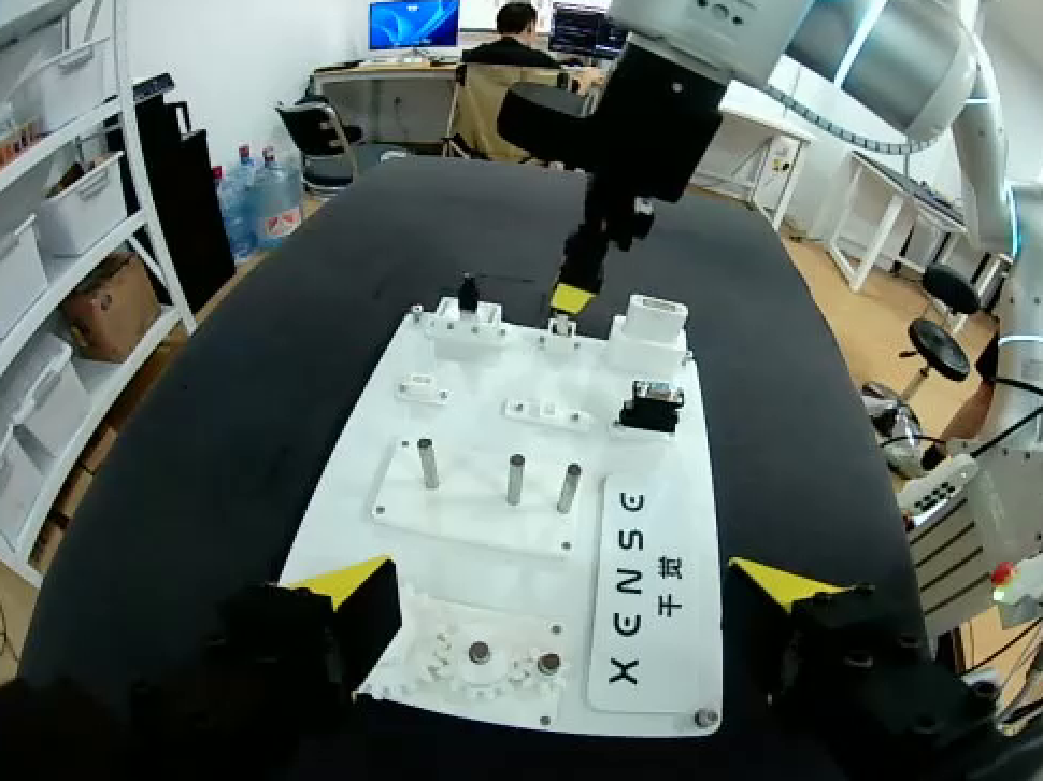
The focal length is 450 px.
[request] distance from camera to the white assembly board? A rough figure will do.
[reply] It's 24 cm away.
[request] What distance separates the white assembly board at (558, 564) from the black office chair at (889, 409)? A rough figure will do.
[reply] It's about 180 cm.
